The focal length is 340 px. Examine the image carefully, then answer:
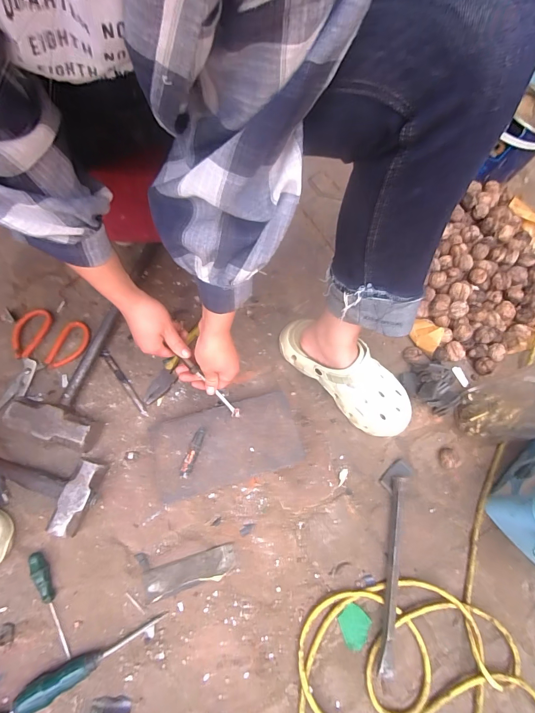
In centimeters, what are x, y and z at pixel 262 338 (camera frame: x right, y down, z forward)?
(-1.0, -3.5, 66.7)

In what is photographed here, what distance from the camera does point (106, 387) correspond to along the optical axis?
59.0cm

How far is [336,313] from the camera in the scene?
501 millimetres

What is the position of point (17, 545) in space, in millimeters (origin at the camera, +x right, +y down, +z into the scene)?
(-355, 269, 487)

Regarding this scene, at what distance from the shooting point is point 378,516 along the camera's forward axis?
560mm

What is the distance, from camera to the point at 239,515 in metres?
0.54

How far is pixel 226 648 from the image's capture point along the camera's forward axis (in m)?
0.47

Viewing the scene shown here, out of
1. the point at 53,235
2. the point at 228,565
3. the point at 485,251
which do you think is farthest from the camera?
the point at 485,251

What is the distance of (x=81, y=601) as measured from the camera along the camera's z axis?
18.71 inches

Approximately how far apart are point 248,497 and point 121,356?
12.99 inches

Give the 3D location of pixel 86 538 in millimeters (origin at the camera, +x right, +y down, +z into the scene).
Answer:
(-267, 269, 505)

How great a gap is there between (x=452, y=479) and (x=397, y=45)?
2.024 ft

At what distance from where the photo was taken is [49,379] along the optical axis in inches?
22.85

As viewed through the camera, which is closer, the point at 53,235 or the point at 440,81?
the point at 440,81

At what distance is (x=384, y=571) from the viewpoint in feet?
1.71

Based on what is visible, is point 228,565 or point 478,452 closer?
point 228,565

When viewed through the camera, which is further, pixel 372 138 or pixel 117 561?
pixel 117 561

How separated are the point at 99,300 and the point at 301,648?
2.135 ft

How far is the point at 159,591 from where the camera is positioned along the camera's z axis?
486mm

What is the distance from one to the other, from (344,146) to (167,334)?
0.33m

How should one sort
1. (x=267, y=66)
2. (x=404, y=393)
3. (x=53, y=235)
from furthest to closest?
(x=404, y=393) > (x=53, y=235) > (x=267, y=66)

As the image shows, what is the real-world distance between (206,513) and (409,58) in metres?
0.58

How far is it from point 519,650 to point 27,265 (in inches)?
40.83
